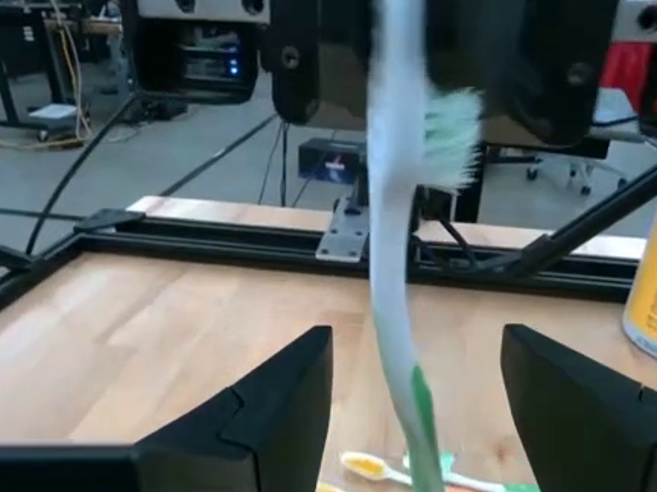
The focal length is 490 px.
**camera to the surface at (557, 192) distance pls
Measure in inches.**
122.5 inches

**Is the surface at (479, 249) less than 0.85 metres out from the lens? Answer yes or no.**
yes

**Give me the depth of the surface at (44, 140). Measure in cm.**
406.2 centimetres

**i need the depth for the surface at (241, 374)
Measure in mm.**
409 millimetres

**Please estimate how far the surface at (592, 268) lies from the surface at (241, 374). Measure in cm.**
40.1 centimetres

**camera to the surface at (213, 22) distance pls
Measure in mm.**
150 millimetres

